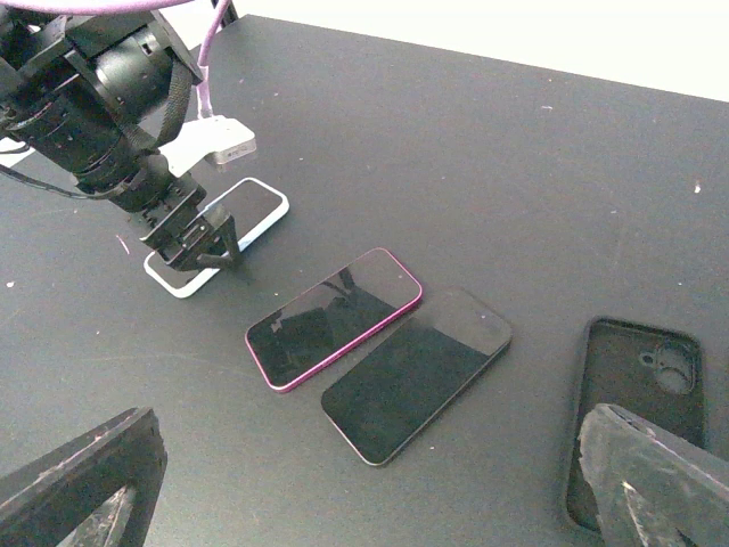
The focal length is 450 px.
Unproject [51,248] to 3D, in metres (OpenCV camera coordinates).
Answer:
(-0.358, -0.030, 0.513)

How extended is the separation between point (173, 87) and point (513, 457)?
1.082 feet

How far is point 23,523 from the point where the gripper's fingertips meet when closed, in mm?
60

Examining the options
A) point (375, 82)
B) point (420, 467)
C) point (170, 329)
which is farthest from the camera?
point (375, 82)

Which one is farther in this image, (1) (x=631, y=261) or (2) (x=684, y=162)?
(2) (x=684, y=162)

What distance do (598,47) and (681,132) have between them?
0.461 feet

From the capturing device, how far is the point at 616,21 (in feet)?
1.544

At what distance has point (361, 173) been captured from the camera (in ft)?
1.611

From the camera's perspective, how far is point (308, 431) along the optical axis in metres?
0.326

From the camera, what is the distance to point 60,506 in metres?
0.064

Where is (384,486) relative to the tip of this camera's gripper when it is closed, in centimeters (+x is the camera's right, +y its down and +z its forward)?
(1.3, 10.6, 19.8)

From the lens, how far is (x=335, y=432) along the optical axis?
0.322 metres

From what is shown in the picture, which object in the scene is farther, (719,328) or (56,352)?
(56,352)

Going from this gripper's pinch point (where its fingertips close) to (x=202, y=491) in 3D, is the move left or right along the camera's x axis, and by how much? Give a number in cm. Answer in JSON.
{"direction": "left", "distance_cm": 11.4}

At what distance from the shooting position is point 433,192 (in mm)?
454

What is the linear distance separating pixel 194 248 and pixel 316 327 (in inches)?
4.79

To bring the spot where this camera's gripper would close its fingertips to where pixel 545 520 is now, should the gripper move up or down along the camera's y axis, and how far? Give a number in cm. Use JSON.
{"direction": "down", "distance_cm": 11.4}

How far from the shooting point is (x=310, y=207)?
1.554 ft

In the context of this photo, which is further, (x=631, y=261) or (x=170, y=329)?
(x=170, y=329)

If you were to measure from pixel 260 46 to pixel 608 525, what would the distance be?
815 mm

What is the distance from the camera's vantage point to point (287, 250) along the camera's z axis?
442 millimetres

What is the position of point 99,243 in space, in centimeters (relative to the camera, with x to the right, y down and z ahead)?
(-29.5, -3.6, 50.2)

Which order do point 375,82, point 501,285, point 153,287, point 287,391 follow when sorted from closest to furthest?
1. point 287,391
2. point 501,285
3. point 153,287
4. point 375,82

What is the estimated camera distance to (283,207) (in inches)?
18.77

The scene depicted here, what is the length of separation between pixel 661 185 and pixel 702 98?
146 mm

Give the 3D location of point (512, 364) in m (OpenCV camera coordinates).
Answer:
(0.112, 0.066, 0.328)

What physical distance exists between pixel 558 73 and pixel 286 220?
378mm
